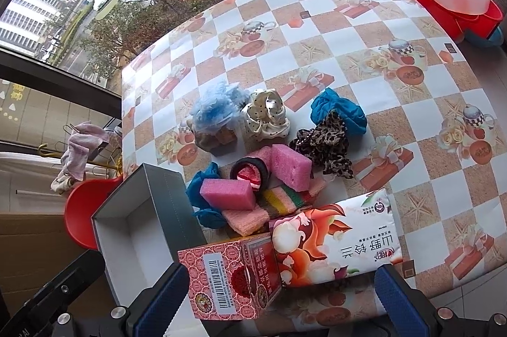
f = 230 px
<question>What would you say the width of the floral tissue pack seen at (348, 238) is?</question>
<answer>89mm.</answer>
<question>What's the spatial distance between the bright blue cloth seen at (328, 100) and the floral tissue pack seen at (348, 238)?</question>
<answer>184mm.</answer>
<question>Say which is more distant from the camera: the red carton seen at (235, 279) or the floral tissue pack seen at (348, 238).</question>
<answer>The floral tissue pack.</answer>
<question>The bright blue cloth seen at (328, 100) is how far from the camera?</question>
<answer>282mm.</answer>
